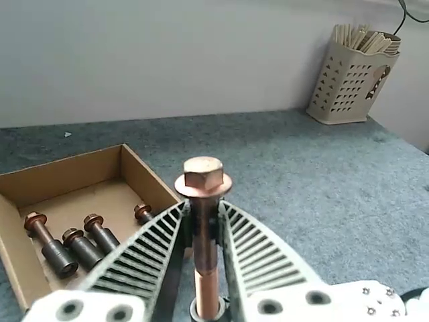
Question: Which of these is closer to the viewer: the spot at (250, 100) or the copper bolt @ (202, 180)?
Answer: copper bolt @ (202, 180)

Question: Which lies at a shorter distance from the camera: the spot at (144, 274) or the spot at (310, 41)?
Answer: spot at (144, 274)

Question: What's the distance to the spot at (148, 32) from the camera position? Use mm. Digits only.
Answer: 441

